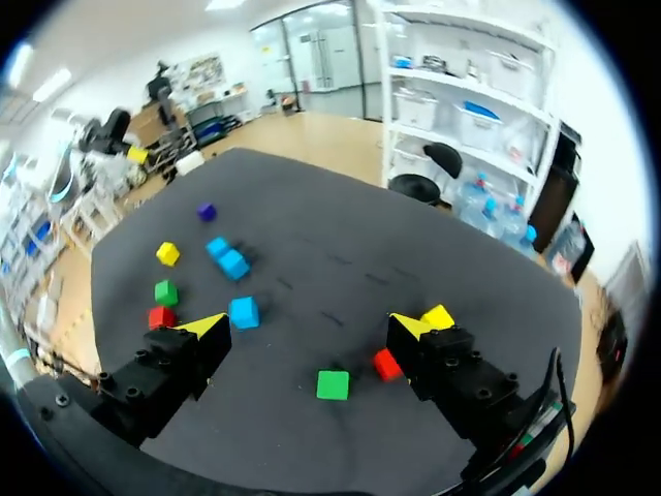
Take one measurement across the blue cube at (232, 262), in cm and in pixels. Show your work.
Physical span ≈ 4.2 cm
Edges: (225, 254), (242, 275)
Span in the image = √((242 − 225)² + (275 − 254)²) = 27 px
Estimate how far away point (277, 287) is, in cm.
30.6
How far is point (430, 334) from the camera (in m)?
0.07
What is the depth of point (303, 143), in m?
2.62
